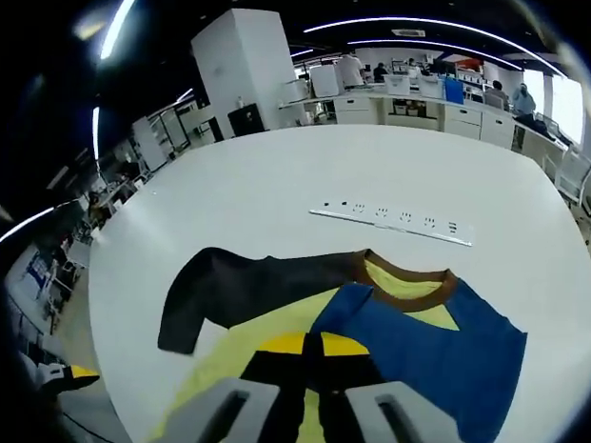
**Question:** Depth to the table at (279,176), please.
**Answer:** 52.6 cm

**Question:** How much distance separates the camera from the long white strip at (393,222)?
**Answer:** 29.6 cm

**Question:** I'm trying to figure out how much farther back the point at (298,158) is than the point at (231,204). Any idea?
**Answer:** 10.8 cm

